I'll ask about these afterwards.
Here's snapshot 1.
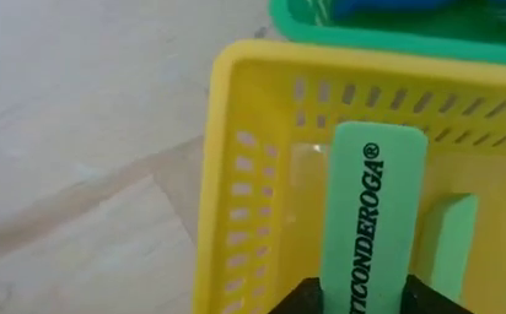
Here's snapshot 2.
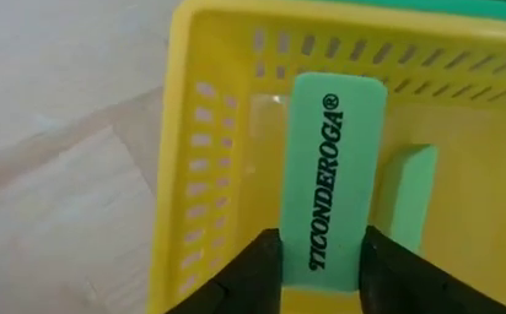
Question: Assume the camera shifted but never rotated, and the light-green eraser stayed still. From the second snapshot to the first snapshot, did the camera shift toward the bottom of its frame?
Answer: No.

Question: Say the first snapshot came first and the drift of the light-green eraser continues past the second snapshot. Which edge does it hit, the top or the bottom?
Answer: The top.

